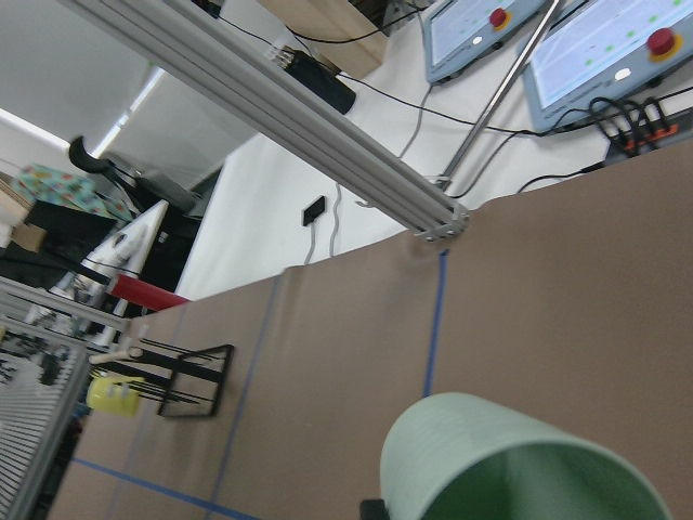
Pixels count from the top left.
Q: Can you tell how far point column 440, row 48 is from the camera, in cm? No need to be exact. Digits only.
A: 100
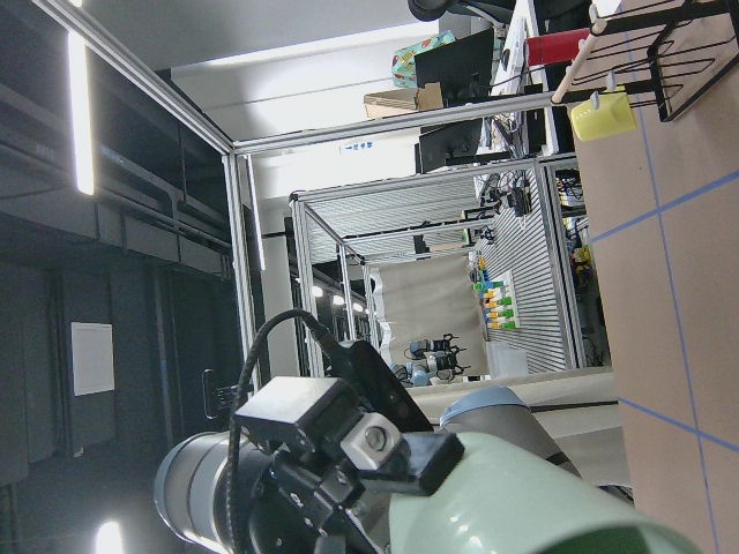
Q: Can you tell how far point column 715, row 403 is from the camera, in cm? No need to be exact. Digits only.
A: 87
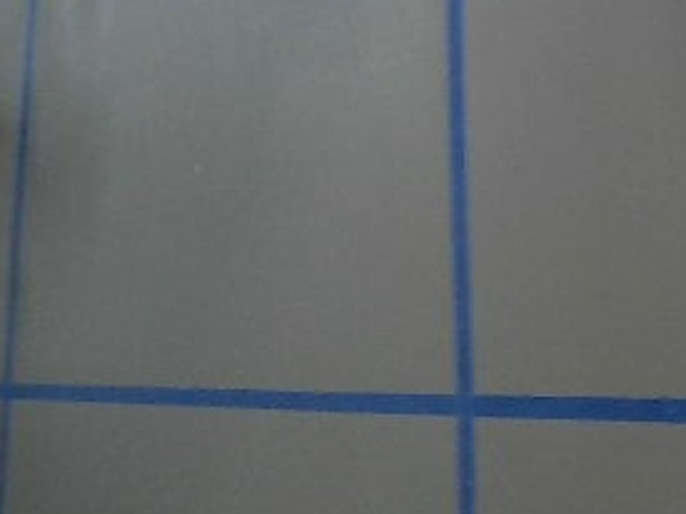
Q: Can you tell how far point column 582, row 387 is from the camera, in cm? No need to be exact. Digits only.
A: 51
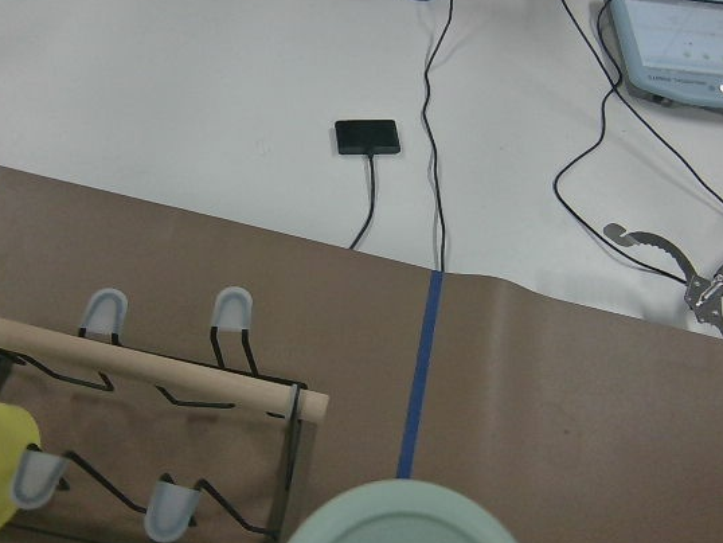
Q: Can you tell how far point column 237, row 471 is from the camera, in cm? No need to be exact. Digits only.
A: 44
